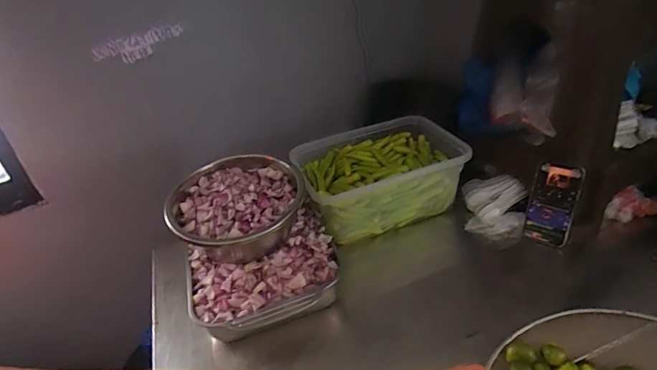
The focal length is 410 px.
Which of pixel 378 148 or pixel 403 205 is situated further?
pixel 378 148

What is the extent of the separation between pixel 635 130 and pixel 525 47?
0.850 feet

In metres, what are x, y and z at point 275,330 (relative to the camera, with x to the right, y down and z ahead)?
(-0.095, 0.260, 0.730)

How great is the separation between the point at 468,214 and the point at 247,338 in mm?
542

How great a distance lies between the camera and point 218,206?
2.417 feet

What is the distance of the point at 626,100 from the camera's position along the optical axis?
750 mm

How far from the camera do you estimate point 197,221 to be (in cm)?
72.9

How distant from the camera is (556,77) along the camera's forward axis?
760 millimetres

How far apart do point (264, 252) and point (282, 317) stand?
0.437 feet

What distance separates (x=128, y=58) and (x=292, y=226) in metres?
0.534

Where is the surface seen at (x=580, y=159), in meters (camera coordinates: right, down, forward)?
(0.466, -0.047, 0.759)

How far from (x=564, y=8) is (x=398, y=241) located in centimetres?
55.6

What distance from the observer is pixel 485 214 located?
863 mm

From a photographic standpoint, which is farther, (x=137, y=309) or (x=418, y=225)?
(x=137, y=309)

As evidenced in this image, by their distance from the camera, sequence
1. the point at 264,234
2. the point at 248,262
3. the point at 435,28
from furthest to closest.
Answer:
the point at 435,28, the point at 248,262, the point at 264,234

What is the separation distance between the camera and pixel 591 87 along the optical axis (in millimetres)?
733

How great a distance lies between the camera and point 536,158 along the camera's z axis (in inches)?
32.58

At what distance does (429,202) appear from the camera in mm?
881

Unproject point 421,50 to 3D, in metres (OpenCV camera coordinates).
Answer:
(0.361, -0.523, 1.595)

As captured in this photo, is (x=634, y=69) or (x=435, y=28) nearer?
(x=634, y=69)

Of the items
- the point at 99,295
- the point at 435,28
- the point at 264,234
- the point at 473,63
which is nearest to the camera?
the point at 264,234

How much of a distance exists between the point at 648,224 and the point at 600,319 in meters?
0.406

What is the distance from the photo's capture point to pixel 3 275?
3.472 feet
